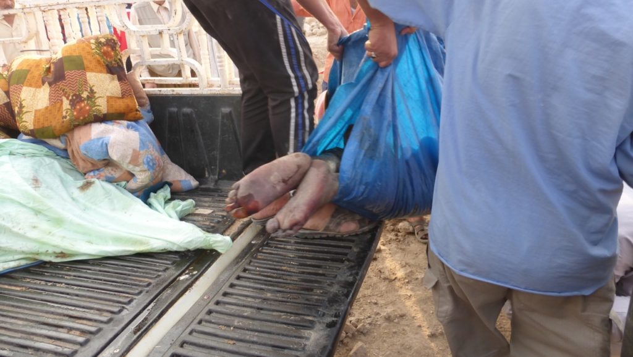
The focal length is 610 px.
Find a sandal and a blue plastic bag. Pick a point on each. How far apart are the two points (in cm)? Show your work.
Sandal: at (338, 224), depth: about 175.2 cm
Blue plastic bag: at (385, 129), depth: about 161.0 cm
Gap across the image: about 28.6 cm
Depth gap = 175.2 - 161.0 = 14.2 cm
Distance = sqrt(gap across the image^2 + depth gap^2) = sqrt(28.6^2 + 14.2^2) = 31.9 cm
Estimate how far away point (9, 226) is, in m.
1.819
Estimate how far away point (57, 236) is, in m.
1.821
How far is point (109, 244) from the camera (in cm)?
183.6
